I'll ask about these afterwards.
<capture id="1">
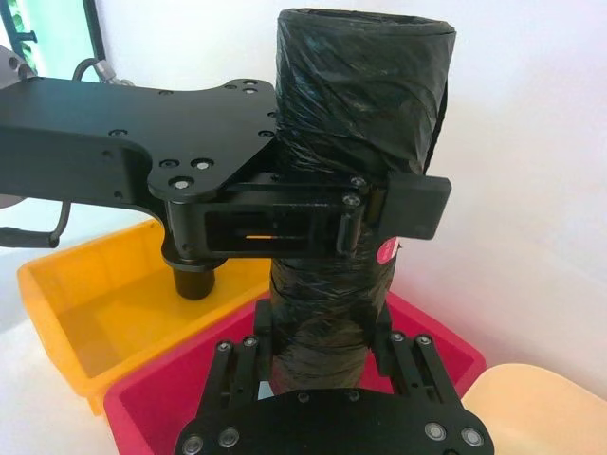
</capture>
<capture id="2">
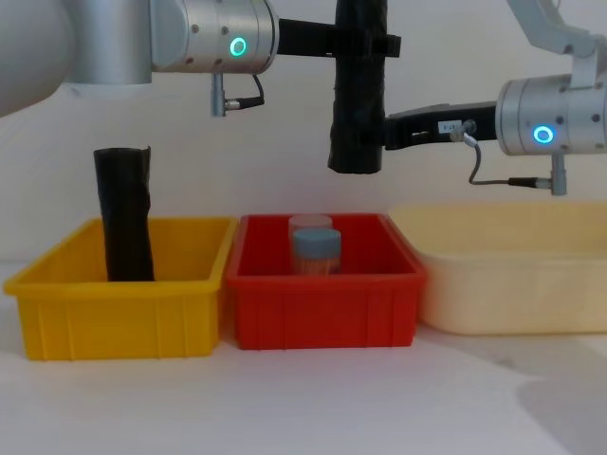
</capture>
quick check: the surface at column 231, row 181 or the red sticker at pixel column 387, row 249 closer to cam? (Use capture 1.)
That would be the surface at column 231, row 181.

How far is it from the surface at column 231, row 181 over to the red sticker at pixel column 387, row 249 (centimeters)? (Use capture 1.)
Somewhere around 5.5 centimeters.

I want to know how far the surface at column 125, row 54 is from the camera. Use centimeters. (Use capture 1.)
The depth is 67.1 centimeters.

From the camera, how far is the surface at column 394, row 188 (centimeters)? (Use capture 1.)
The depth is 10.2 centimeters.

